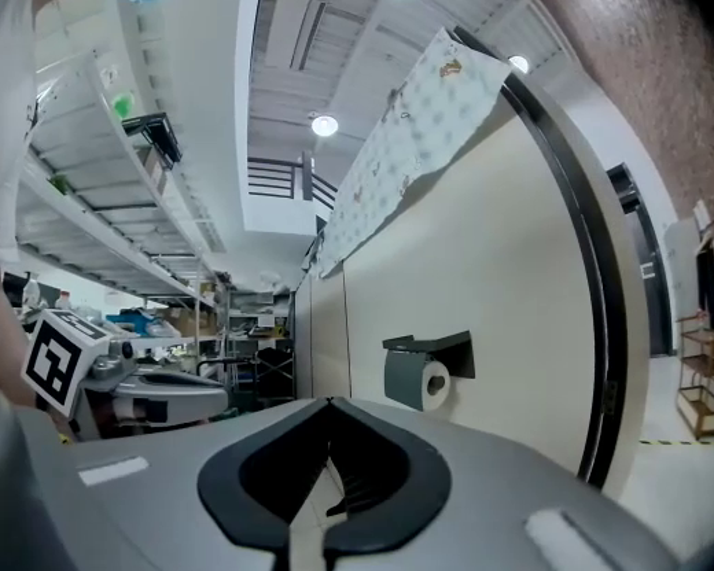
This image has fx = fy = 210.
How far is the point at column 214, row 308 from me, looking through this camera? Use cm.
~238 cm.
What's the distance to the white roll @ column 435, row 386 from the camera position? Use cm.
~37 cm.
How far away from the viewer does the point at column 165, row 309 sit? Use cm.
~138 cm.
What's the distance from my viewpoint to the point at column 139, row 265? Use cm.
~74 cm.
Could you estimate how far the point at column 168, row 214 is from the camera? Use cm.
~102 cm.
